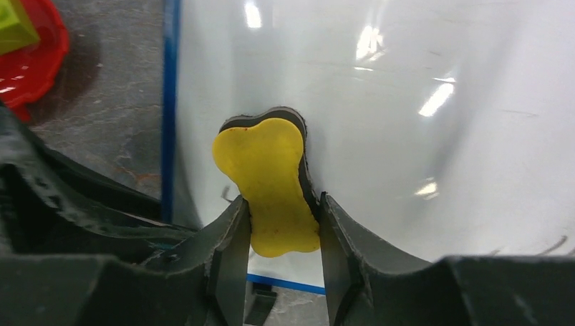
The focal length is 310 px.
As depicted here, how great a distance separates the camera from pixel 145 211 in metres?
0.157

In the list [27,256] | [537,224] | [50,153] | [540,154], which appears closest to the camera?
[27,256]

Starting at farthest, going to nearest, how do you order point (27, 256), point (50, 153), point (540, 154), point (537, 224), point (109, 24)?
point (109, 24) > point (537, 224) > point (540, 154) > point (50, 153) > point (27, 256)

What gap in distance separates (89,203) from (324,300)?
0.547 ft

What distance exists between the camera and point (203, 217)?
0.165 m

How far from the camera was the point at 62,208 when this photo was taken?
8.6 centimetres

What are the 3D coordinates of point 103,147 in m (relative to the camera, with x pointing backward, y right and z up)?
(-0.211, -0.126, 0.010)

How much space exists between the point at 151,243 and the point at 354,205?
9.5 centimetres

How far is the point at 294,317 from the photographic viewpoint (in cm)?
21.0

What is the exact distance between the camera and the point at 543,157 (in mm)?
144

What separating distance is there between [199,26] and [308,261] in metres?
0.139

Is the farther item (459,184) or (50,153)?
(459,184)

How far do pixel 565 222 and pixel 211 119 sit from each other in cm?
19.3

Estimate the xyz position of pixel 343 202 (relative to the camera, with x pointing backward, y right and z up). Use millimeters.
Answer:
(-154, 28, -20)

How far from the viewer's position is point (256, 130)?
12.1 centimetres

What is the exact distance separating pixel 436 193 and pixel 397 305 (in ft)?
0.388

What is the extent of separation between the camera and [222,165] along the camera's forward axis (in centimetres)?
12.7

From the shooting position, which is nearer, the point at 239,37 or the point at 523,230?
the point at 239,37

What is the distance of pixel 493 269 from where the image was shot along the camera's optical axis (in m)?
0.033

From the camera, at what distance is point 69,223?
0.307 feet

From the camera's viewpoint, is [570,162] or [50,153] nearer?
[50,153]

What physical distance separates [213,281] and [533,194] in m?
0.167

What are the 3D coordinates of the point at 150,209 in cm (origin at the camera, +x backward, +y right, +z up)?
(-16.0, -7.1, -2.4)
